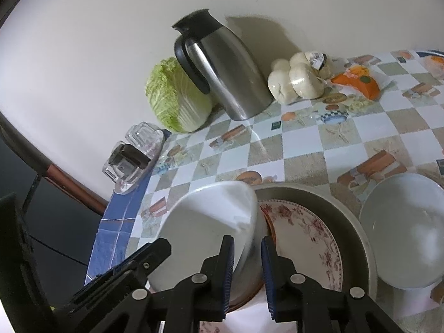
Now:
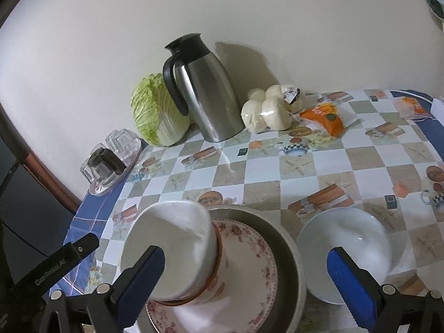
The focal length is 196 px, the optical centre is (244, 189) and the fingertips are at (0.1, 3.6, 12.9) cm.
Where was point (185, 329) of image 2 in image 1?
out of view
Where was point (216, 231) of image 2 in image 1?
[264, 214]
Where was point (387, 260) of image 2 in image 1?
out of view
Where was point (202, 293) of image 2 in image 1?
[260, 290]
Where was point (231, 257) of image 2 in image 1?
[282, 244]
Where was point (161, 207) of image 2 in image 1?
[195, 193]
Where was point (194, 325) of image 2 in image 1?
[243, 328]
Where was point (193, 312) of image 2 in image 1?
[242, 313]
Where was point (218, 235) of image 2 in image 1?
[267, 218]
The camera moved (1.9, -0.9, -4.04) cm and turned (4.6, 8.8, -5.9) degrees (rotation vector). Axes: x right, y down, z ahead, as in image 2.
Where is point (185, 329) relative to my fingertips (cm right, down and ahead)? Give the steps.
In image 1: out of view, so can't triangulate
Estimated depth: about 19.1 cm
Right of the camera: about -7.3 cm
Down from the camera: about 17.3 cm
From the fingertips = (right, down, depth) - fingertips = (-7.3, 17.3, 19.1) - (0.1, 3.6, 12.9) = (-7.4, 13.7, 6.2) cm
Between the fingers? no
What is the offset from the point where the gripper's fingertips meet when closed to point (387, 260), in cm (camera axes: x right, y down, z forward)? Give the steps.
In image 1: out of view, so can't triangulate
Estimated depth: about 17.2 cm
Right of the camera: about 16.7 cm
Down from the camera: about 8.2 cm
From the fingertips = (right, down, depth) - fingertips = (16.7, 8.2, 17.2) - (0.1, 3.6, 12.9) = (16.6, 4.6, 4.3) cm
Between the fingers? no
